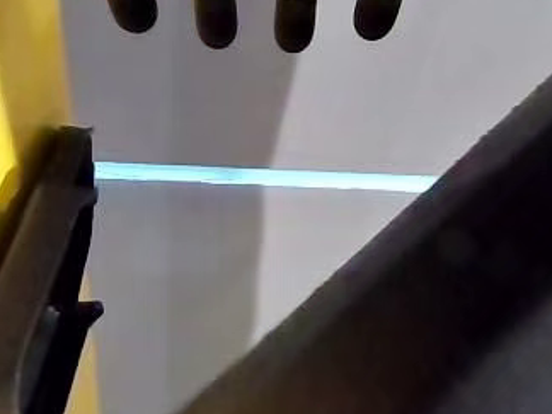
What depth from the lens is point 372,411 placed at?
0.084 metres

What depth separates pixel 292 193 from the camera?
92.2cm

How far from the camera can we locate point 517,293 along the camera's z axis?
88mm

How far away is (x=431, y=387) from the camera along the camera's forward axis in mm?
84

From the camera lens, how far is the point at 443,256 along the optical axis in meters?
0.094

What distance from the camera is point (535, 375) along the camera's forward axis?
0.273ft

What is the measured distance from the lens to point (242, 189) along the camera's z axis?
906mm

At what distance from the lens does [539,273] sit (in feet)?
0.290

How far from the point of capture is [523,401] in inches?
3.22
